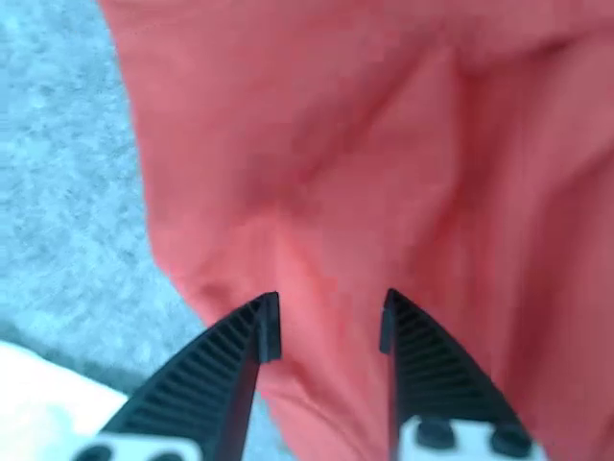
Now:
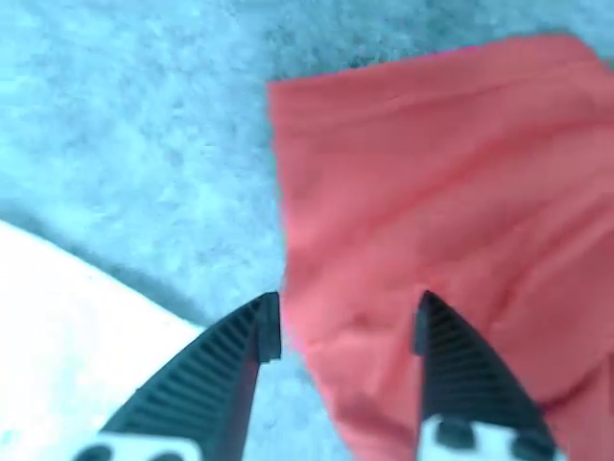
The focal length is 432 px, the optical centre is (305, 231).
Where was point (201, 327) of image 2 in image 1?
hidden
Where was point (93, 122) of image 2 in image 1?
[51, 234]
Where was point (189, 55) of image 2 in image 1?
[129, 163]
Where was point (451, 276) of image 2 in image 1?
hidden
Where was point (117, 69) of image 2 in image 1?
[65, 184]
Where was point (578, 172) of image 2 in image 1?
[514, 227]
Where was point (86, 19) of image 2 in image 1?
[32, 144]
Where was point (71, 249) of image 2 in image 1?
[47, 351]
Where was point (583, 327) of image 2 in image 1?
[546, 377]
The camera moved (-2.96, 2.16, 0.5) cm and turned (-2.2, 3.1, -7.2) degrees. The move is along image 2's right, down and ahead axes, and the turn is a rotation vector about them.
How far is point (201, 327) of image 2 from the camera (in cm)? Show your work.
Same point in image 1: hidden, so can't triangulate
Depth ≈ 17.1 cm
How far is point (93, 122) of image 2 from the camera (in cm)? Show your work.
Same point in image 1: (51, 234)
Lens distortion: small
With the camera's turn undone = (51, 234) rotated by (2.2, -3.1, 7.2) degrees = (21, 183)
Disparity in x = 21 − 93 = -72 px
Pixels from centre = 21 − 305 = -284 px
Depth = (focal length × move right − pixels from centre × move ahead) ÷ disparity = (432 × (-2.96) − (-284) × 0.5) ÷ (-72) = (-1278.72 − (-142)) ÷ (-72) = -1136.72 ÷ (-72) = 15.8 cm
